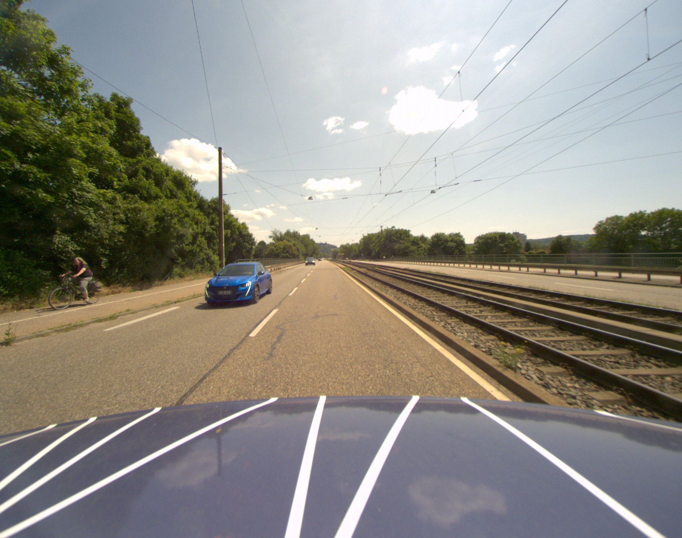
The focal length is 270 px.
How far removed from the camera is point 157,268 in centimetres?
1531

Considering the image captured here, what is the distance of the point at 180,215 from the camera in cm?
1516

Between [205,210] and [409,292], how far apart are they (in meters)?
20.9

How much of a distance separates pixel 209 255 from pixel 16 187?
15922mm

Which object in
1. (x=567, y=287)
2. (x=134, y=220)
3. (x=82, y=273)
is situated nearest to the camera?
(x=82, y=273)

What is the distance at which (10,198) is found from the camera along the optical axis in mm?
7069

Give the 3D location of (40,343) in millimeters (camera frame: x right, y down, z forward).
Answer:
(-6499, 1601, 5559)

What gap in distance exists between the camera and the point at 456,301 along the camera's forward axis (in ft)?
31.7

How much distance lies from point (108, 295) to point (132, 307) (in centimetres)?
342

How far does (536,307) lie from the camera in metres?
8.46

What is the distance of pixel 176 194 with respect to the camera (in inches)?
725

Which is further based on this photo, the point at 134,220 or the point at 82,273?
the point at 134,220

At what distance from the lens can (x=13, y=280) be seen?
800cm

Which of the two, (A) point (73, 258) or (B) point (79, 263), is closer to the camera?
(B) point (79, 263)

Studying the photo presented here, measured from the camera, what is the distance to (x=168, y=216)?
14180 mm

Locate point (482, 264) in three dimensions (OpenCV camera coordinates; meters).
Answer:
(14.60, -0.51, 29.89)

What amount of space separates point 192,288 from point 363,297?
33.2ft

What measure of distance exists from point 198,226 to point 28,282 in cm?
1312

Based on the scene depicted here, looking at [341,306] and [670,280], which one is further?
[670,280]

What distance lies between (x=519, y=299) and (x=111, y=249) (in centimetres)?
1717

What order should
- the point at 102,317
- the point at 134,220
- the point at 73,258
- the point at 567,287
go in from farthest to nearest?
the point at 567,287, the point at 134,220, the point at 73,258, the point at 102,317

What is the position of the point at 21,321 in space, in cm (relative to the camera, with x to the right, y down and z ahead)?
(-911, 150, 726)

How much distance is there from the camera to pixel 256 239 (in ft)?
129
